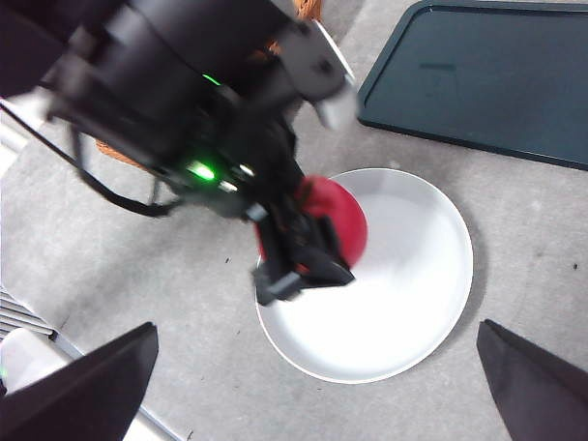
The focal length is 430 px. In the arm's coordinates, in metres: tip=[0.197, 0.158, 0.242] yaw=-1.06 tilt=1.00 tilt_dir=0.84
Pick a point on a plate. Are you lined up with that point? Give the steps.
Plate: pixel (416, 291)
Where the gripper would land if it went straight down: (461, 432)
Gap right in the picture: about -0.015 m
Gap up in the picture: about 0.099 m
Picture right, in the arm's axes = (cos(yaw), sin(yaw)) = (cos(-1.06), sin(-1.06)) = (0.489, -0.872)
Picture up, in the arm's axes = (-sin(yaw), cos(yaw)) = (0.872, 0.489)
Move = gap right * picture right + gap up * picture up = -0.015 * (0.489, -0.872) + 0.099 * (0.872, 0.489) = (0.079, 0.061) m
New position = tip + move = (0.197, 0.158) + (0.079, 0.061) = (0.276, 0.219) m
Distance to move = sqrt(0.079^2 + 0.061^2) = 0.100 m
Lined up (within 0.02 m)? 0.100 >= 0.02, so no
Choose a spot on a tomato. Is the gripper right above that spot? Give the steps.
Tomato: pixel (338, 218)
Where the gripper would land if it went straight down: (461, 432)
Gap right in the picture: about -0.040 m
Gap up in the picture: about 0.117 m
Picture right, in the arm's axes = (cos(yaw), sin(yaw)) = (cos(-1.06), sin(-1.06)) = (0.489, -0.872)
Picture up, in the arm's axes = (-sin(yaw), cos(yaw)) = (0.872, 0.489)
Move = gap right * picture right + gap up * picture up = -0.040 * (0.489, -0.872) + 0.117 * (0.872, 0.489) = (0.082, 0.092) m
New position = tip + move = (0.197, 0.158) + (0.082, 0.092) = (0.279, 0.250) m
Distance to move = sqrt(0.082^2 + 0.092^2) = 0.123 m
Lined up (within 0.02 m)? 0.123 >= 0.02, so no
